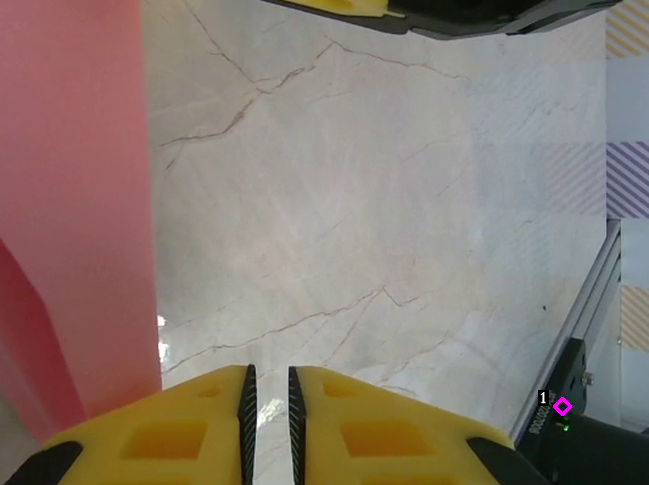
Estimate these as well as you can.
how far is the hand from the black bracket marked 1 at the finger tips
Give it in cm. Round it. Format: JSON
{"result_cm": 34}
